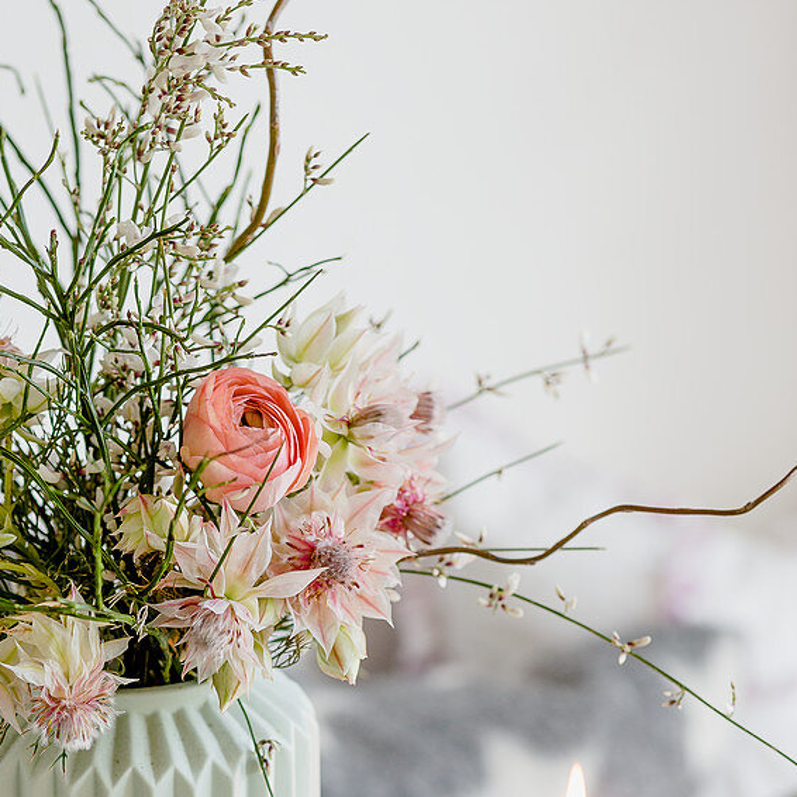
Estimate depth: the spot at pixel column 83, row 644.
766 mm.

What's the distance from my viewpoint to the blushing bride flower at column 227, row 603?
760 mm.

How far are the blushing bride flower at column 227, row 603 and the spot at pixel column 83, row 644 from each other?
49 mm.

What is the direct line distance between the spot at pixel column 361, row 431 and the spot at pixel column 140, row 524?
83 mm.

What is the depth value of the spot at pixel column 361, row 431?
798 mm.

